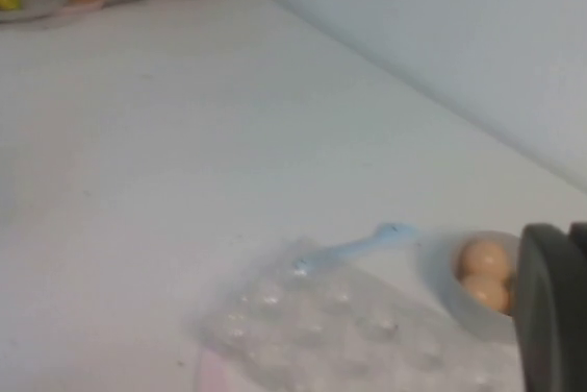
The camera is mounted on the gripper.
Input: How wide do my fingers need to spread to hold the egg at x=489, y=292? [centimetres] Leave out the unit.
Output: 2.6
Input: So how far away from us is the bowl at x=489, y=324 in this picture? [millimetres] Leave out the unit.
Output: 558
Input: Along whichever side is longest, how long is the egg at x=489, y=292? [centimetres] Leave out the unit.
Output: 4.3
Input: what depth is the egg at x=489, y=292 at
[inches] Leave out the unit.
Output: 22.5
